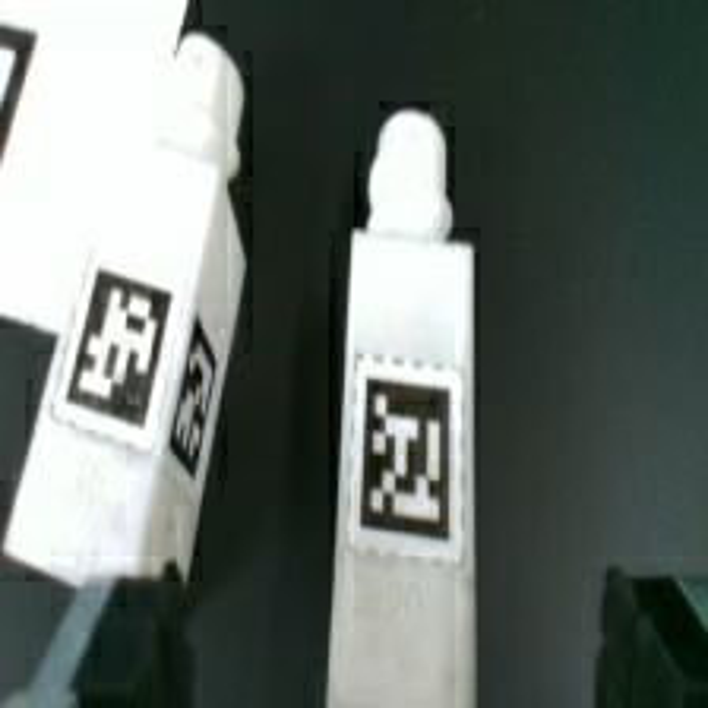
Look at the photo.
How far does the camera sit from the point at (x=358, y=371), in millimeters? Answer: 118 millimeters
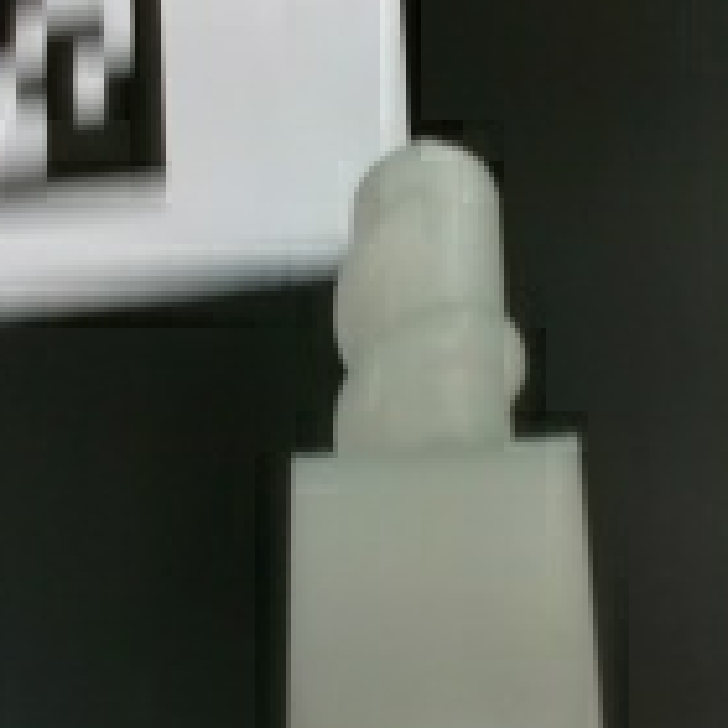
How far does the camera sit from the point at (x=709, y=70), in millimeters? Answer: 172 millimeters
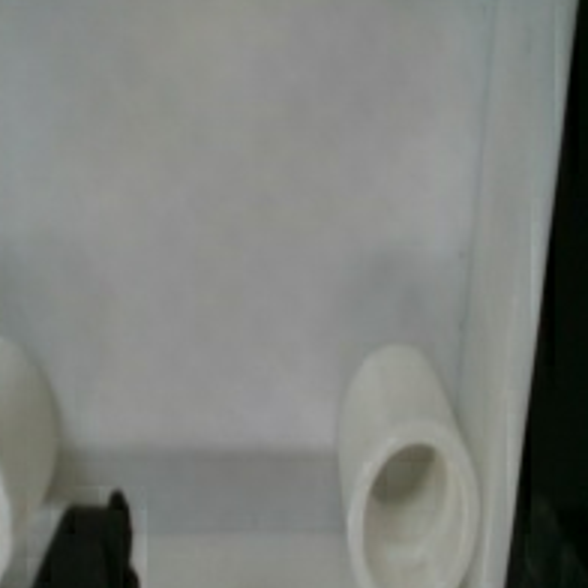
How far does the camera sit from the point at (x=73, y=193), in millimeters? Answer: 128 millimeters
